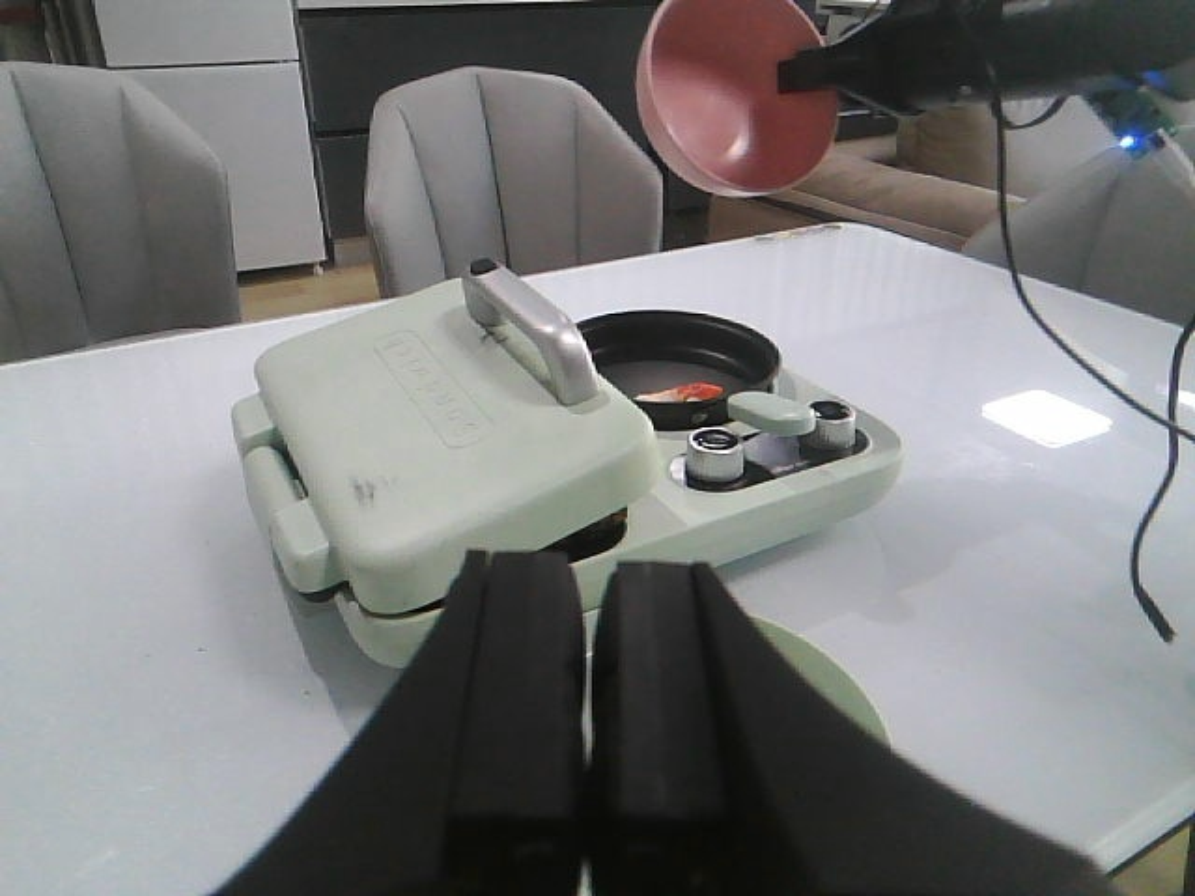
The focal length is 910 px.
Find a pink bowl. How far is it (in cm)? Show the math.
Location: (740, 139)
Edge pixels: (637, 98), (835, 98)
Size in the image = 835 - 637 = 198 px
True size ≈ 11.9 cm
Distance from the camera = focal length * true size / size in the image = 910 * 11.9 / 198 = 54.7 cm
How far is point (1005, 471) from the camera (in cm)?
65.2
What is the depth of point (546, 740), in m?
0.080
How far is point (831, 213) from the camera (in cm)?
174.4
